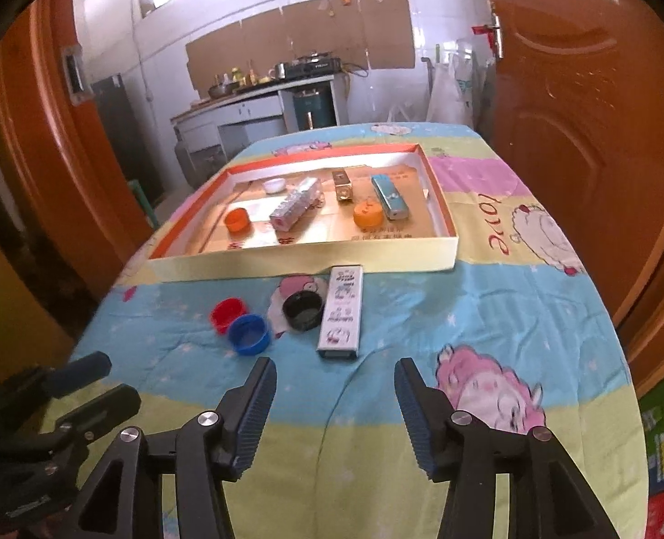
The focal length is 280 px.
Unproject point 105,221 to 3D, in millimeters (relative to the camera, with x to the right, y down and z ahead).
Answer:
(-305, -71, 285)

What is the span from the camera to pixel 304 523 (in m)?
0.10

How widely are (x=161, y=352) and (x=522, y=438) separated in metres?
0.25

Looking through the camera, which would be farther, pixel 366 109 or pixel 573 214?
pixel 366 109

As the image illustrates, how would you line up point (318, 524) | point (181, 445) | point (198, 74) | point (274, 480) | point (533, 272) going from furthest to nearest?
point (198, 74) → point (533, 272) → point (274, 480) → point (318, 524) → point (181, 445)

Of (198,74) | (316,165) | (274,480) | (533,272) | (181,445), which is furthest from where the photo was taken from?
(198,74)

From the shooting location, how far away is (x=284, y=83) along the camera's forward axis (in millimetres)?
1380

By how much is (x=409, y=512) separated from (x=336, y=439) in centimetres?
5.8

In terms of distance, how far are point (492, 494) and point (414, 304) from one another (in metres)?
0.16

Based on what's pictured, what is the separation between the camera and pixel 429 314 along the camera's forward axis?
18.4cm

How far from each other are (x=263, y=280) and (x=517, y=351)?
208 mm

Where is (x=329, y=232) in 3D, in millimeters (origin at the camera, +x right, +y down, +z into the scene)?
(-2, -36, 274)

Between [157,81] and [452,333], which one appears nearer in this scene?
[452,333]

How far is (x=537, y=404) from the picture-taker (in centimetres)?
12.0

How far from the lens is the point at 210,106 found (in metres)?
1.50

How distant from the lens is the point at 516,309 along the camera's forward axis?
173mm

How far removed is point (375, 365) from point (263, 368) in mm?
82

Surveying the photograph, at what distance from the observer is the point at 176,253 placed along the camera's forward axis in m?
0.29

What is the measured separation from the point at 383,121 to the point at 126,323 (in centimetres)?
206.7

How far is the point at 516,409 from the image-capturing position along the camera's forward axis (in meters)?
0.12

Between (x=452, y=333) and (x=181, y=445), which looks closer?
(x=181, y=445)

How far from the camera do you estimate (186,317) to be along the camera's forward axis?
0.22 meters

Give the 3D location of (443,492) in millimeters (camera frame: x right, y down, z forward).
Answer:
(56, 111, 99)
